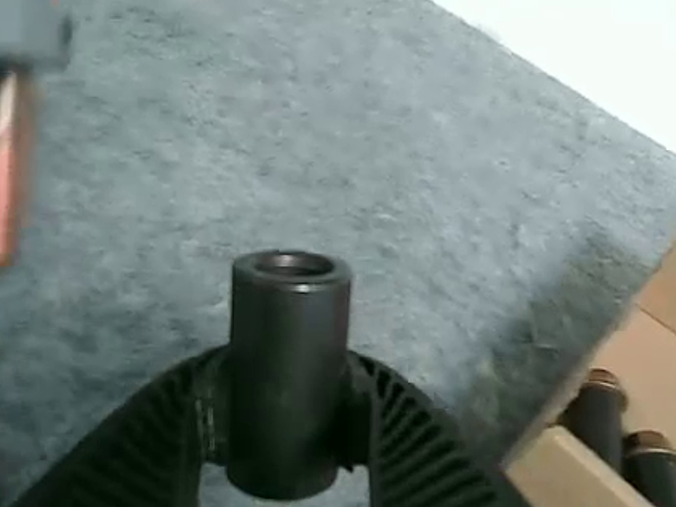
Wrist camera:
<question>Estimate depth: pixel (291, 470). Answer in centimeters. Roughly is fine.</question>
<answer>11 centimeters.</answer>
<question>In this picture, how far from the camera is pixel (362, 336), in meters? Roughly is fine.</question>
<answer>0.25 meters.</answer>
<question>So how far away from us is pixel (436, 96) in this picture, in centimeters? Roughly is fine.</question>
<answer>37 centimeters.</answer>
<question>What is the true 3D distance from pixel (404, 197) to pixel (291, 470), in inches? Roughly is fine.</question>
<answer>8 inches.</answer>
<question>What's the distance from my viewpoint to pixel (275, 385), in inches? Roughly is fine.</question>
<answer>4 inches.</answer>
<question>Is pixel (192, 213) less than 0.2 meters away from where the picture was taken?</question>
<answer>No.</answer>
